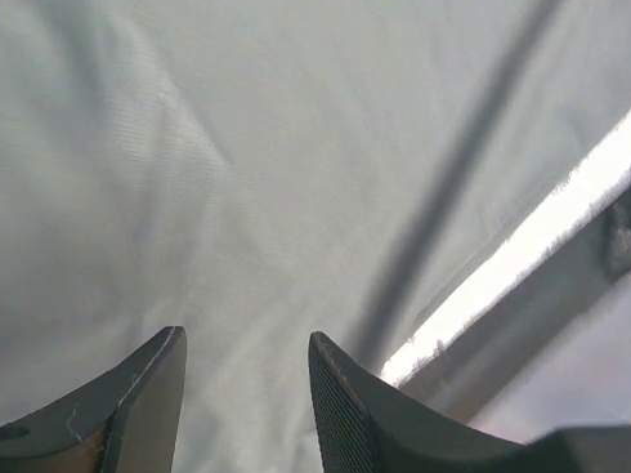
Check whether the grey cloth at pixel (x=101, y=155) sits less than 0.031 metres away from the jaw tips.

No.

